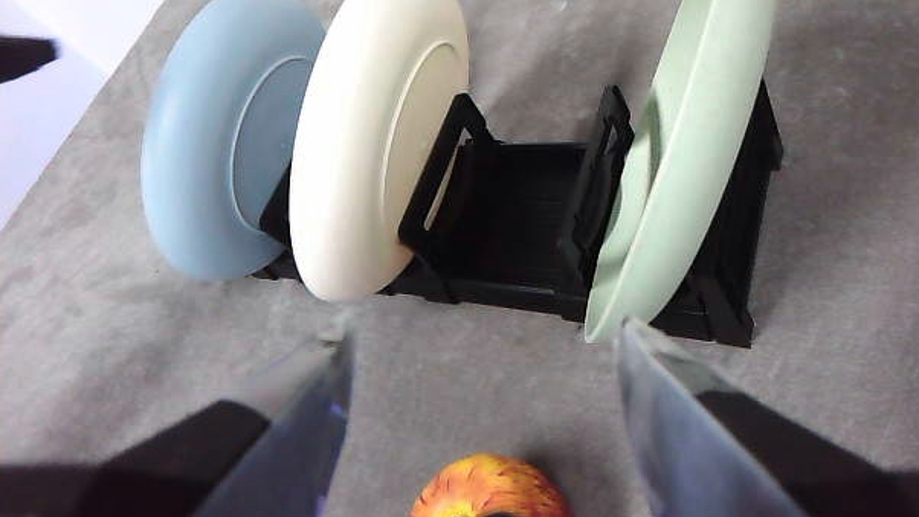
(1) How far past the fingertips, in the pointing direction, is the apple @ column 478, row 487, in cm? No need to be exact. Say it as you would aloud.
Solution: Eleven centimetres.
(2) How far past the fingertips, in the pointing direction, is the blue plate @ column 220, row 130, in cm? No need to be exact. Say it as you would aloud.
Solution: Twenty-seven centimetres.
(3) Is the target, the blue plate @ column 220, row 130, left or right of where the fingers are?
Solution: Left.
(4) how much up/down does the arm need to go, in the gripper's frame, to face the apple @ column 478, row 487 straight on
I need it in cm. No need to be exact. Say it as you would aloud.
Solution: Fifteen centimetres down.
